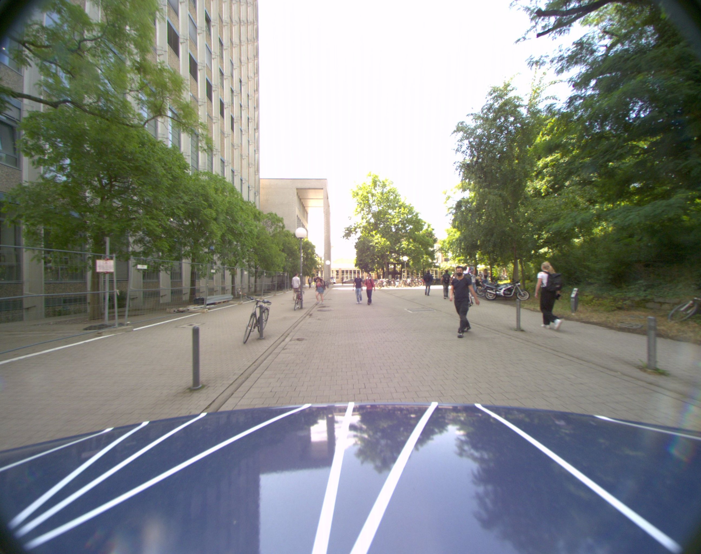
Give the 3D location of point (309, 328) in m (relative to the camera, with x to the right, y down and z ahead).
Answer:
(-1.42, 1.64, 8.28)

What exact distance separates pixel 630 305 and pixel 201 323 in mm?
13698

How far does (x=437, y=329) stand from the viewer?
7.61 meters

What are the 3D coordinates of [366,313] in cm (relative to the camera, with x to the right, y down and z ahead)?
(66, 153, 1107)

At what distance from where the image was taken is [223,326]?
27.1 ft

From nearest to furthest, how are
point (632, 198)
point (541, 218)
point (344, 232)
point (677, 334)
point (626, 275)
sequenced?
point (677, 334), point (632, 198), point (626, 275), point (541, 218), point (344, 232)

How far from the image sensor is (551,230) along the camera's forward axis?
789 cm

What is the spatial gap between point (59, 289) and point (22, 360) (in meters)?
11.2

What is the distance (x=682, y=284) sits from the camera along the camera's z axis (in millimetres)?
7033

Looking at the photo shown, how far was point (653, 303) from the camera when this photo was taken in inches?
268

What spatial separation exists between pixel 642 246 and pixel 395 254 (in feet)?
138

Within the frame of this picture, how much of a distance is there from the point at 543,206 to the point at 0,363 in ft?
56.8

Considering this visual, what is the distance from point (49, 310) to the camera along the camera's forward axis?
38.7 feet

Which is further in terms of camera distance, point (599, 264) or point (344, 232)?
point (344, 232)

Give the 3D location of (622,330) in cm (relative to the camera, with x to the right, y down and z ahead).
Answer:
(708, 133, 645)

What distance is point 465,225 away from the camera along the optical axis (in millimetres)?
14216

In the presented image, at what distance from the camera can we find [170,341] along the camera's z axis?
6279 millimetres

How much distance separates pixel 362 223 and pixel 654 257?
38.2 meters

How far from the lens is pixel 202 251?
33.4 ft

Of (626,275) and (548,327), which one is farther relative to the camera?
(626,275)

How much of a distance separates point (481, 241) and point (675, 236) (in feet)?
22.8

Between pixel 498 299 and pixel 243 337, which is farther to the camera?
pixel 498 299

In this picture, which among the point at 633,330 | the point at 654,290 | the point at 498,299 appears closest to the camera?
the point at 633,330
